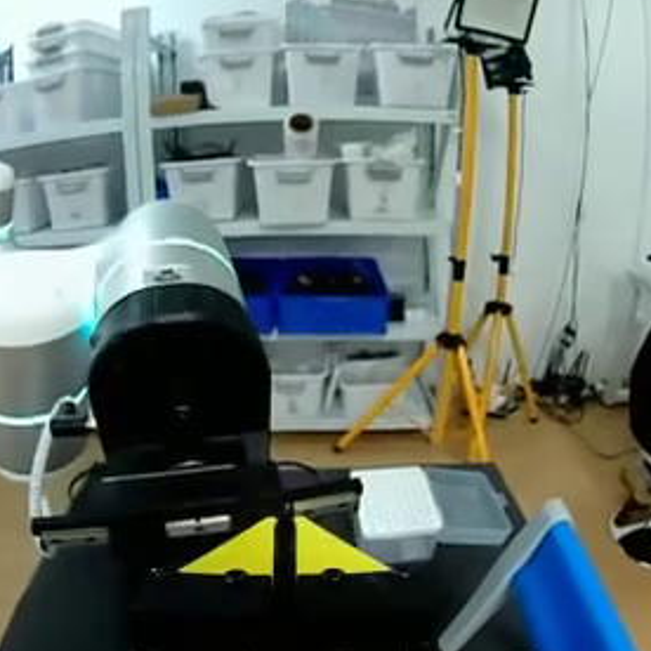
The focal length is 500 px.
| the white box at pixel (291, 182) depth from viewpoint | 1.62 m. |
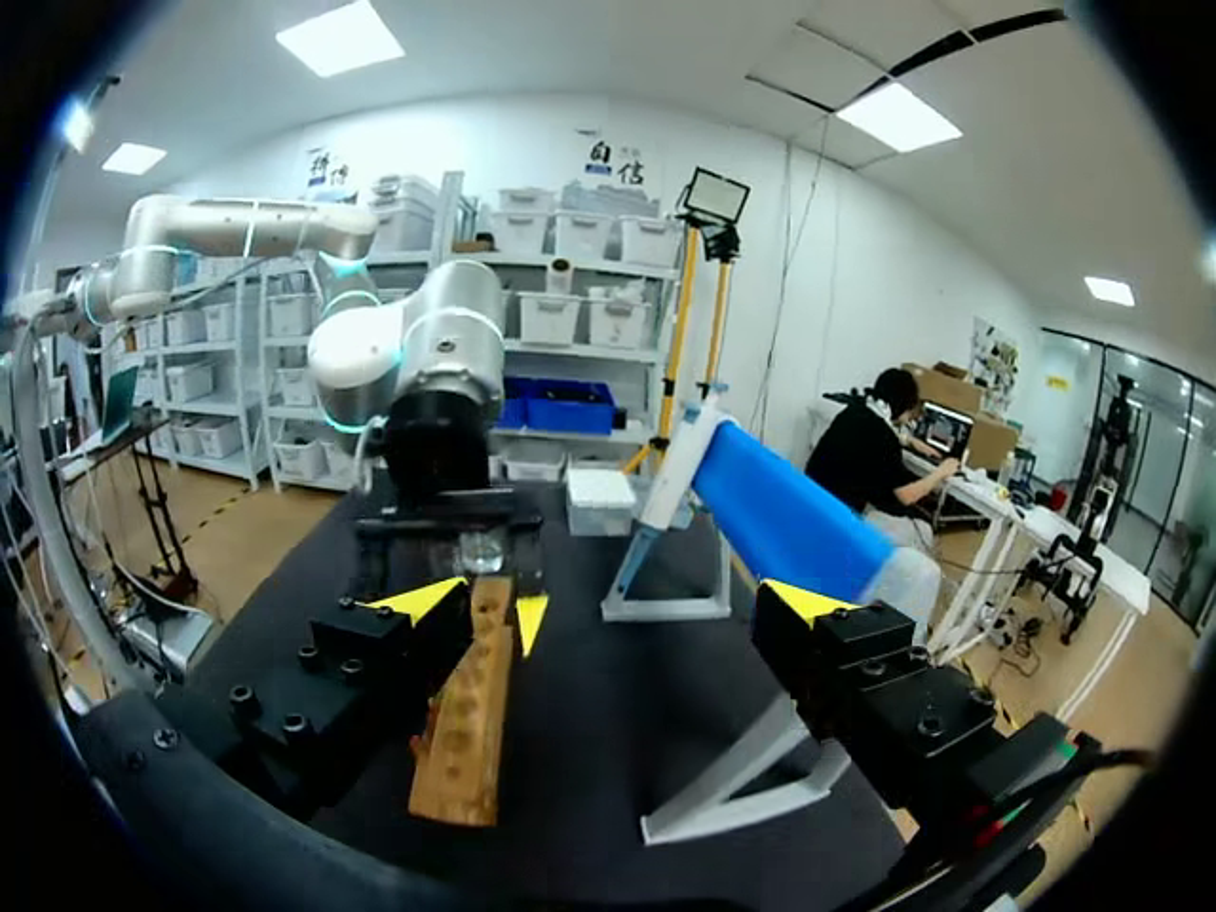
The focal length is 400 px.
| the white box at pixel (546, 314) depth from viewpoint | 1.71 m. |
